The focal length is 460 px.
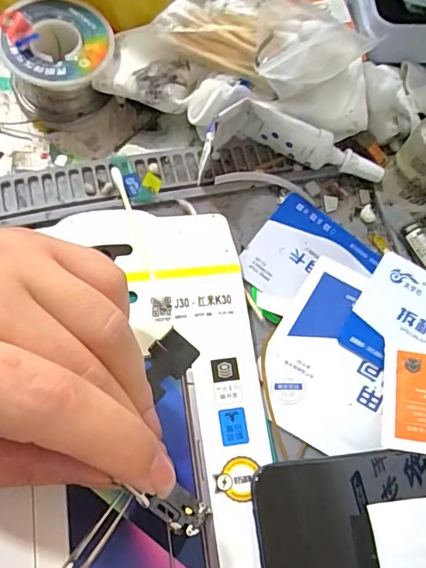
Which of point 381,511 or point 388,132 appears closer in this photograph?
point 381,511

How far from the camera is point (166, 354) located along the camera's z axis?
0.202 meters

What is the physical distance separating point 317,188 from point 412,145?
1.91 inches

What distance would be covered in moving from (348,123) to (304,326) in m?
0.111

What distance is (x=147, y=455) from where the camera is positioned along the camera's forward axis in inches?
5.20

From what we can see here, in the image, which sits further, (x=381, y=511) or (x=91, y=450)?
(x=381, y=511)

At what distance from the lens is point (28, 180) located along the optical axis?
0.238 meters

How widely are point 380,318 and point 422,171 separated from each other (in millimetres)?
73

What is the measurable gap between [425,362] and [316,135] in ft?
0.395

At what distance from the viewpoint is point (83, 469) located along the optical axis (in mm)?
164

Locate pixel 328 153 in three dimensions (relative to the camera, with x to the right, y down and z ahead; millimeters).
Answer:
(58, -63, 241)

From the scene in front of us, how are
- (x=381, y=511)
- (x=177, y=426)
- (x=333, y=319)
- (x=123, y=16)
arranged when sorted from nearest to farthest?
(x=381, y=511) → (x=177, y=426) → (x=333, y=319) → (x=123, y=16)

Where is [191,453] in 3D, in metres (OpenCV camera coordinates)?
(-0.009, 0.072, 0.185)

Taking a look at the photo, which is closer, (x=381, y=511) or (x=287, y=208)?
(x=381, y=511)

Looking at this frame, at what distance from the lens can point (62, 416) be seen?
11.8 cm

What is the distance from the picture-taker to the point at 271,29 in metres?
0.224

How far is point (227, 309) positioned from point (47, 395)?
10.7 centimetres

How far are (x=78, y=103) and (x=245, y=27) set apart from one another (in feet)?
0.298

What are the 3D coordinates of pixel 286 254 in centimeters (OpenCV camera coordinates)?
(3.6, -1.3, 23.1)

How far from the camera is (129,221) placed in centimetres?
22.5

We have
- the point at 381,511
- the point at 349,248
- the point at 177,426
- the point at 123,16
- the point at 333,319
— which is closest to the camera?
the point at 381,511

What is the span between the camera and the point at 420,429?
0.608 feet

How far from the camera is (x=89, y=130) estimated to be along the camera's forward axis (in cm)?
25.8
